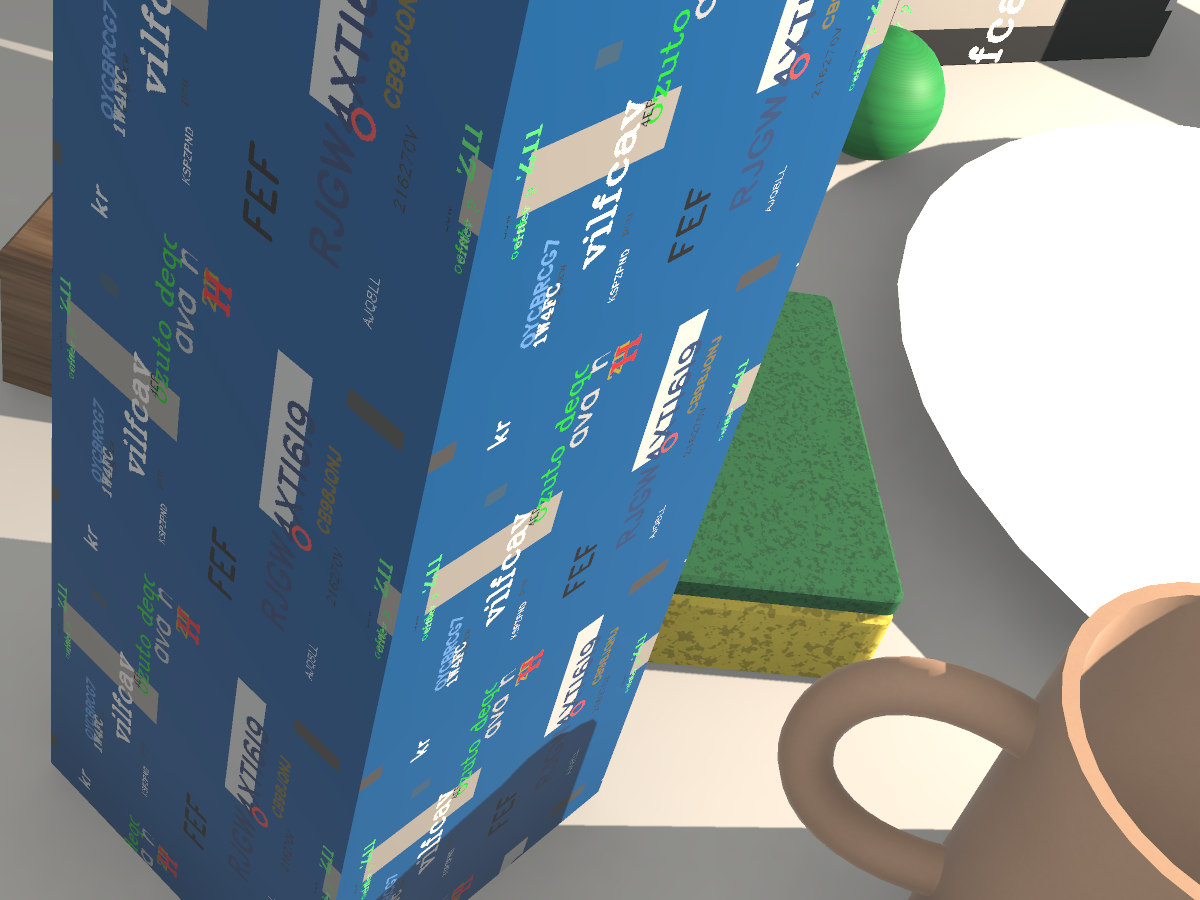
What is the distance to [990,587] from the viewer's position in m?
0.401

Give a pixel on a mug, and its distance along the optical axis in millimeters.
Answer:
(1042, 770), 275 millimeters

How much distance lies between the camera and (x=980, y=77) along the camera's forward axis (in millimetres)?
576

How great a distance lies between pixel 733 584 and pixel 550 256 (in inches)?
6.57

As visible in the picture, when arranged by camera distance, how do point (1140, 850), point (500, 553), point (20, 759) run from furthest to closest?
1. point (20, 759)
2. point (1140, 850)
3. point (500, 553)

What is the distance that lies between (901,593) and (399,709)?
149 millimetres

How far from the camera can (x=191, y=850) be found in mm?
287

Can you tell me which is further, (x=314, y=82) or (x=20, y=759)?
(x=20, y=759)

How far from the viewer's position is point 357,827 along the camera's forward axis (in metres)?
0.247

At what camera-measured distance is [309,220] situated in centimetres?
19.1

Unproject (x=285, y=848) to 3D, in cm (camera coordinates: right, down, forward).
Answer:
(-4.8, 6.1, 26.3)

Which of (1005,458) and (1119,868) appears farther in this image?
(1005,458)

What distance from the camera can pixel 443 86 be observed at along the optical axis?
16.7cm

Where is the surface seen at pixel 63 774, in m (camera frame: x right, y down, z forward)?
(-0.097, 0.059, 0.311)

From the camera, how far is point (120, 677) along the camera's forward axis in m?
0.277

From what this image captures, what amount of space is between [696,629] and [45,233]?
0.158m

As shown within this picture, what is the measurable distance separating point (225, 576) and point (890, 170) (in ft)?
1.090

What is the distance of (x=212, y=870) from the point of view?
11.21 inches
